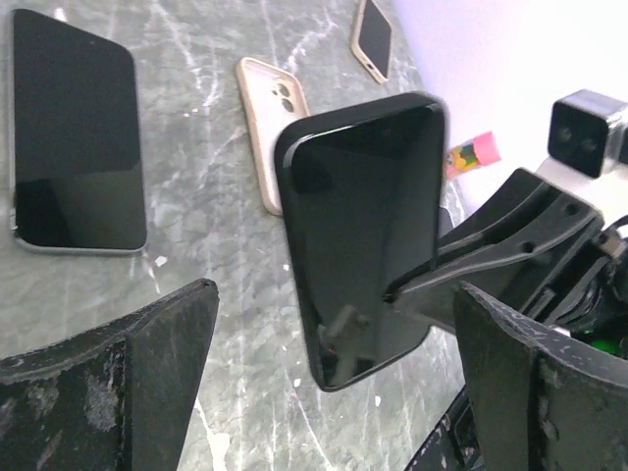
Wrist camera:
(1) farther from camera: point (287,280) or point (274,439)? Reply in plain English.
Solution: Checking point (287,280) against point (274,439), the farther from the camera turns out to be point (287,280).
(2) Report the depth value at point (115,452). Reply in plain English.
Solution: The estimated depth of point (115,452) from the camera is 8.9 cm.
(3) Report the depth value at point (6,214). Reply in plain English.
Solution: The estimated depth of point (6,214) from the camera is 23.3 cm.
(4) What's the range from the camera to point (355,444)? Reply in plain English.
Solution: The range from the camera to point (355,444) is 36.5 cm.
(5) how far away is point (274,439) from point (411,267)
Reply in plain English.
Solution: As the crow flies, point (411,267) to point (274,439) is 18.3 cm.
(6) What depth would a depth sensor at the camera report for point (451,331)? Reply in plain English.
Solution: In camera coordinates, point (451,331) has a depth of 23.1 cm.
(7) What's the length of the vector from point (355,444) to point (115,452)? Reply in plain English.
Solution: The distance from point (355,444) to point (115,452) is 31.8 cm.
